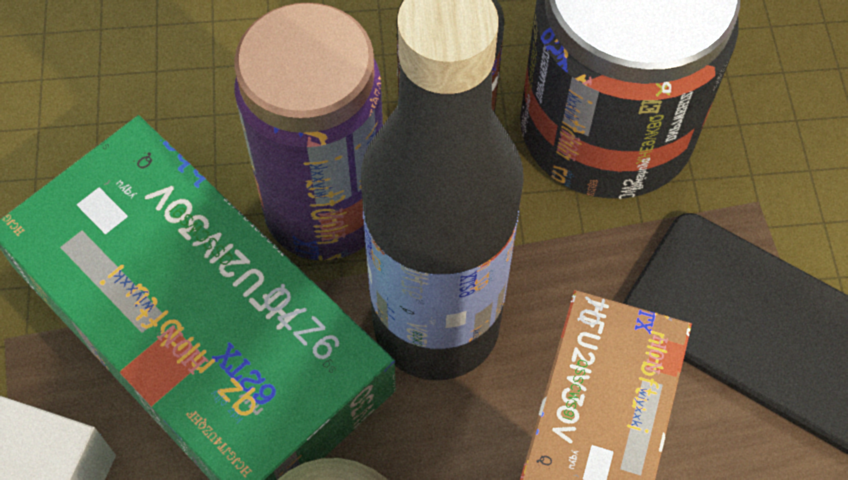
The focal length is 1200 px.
Prompt: Along the viewing direction, how far away is the jar seen at [309, 124]? In inches, please. A rough figure will do. Spell it out.
Response: Nineteen inches

Prompt: Which of the spot at pixel [246, 286] and the bottle seen at [441, 195] is at the front, depth-wise?
Response: The bottle seen at [441, 195]

Prompt: Where along the depth axis is the spot at pixel [642, 122], counting from the camera? In inches, please. A rough figure will do. Spell it out.
Response: Twenty-one inches

Prompt: distance from camera to the spot at pixel [353, 428]? In inches, please. A rough figure will do. Spell it out.
Response: Twenty-one inches

Prompt: How far does the camera sit from the spot at pixel [597, 109]? In inches, please. A rough figure will do. Spell it out.
Response: Twenty-one inches

